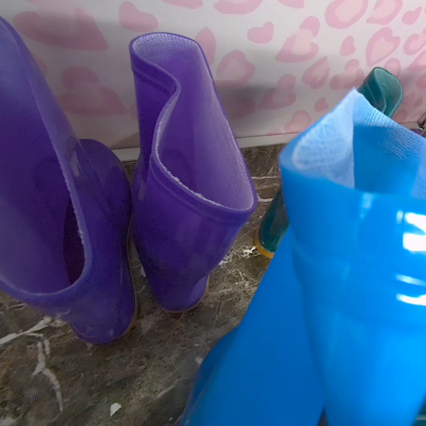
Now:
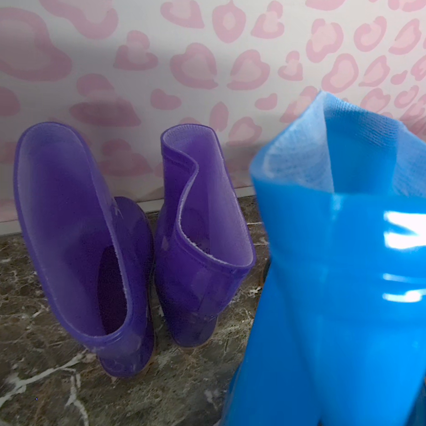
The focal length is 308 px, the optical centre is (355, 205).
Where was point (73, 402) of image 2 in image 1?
[42, 371]
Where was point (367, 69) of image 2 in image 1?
[378, 1]
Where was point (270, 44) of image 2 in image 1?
out of view
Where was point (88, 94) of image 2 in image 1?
out of view
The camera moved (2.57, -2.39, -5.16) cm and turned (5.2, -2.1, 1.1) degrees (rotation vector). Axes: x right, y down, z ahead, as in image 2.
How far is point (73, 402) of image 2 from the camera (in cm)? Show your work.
In image 1: (42, 371)
Lens distortion: small, but non-square pixels can throw off triangulation
Estimated depth ≈ 35.6 cm
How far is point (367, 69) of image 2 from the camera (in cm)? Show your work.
In image 1: (378, 1)
Lens distortion: small, but non-square pixels can throw off triangulation
Estimated depth ≈ 55.3 cm
